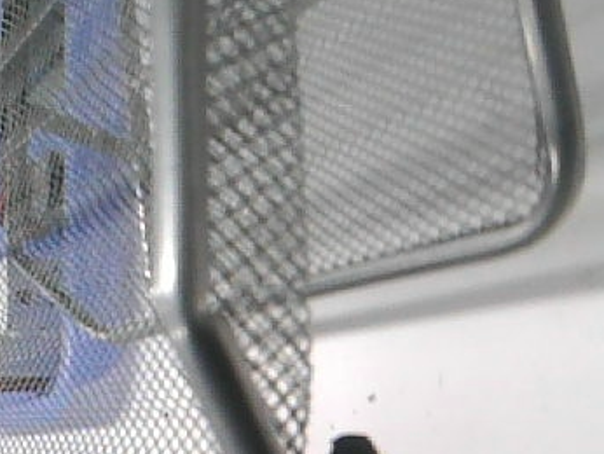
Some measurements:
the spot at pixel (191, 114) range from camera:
7.2 centimeters
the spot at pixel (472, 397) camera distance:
22.6 centimeters
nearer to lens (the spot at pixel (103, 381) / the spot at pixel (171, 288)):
the spot at pixel (171, 288)
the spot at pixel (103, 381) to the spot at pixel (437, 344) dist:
11.0 centimeters
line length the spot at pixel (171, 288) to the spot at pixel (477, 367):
16.6 centimeters
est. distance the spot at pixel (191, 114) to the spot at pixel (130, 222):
18.4 centimeters
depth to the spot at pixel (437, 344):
23.8 centimeters
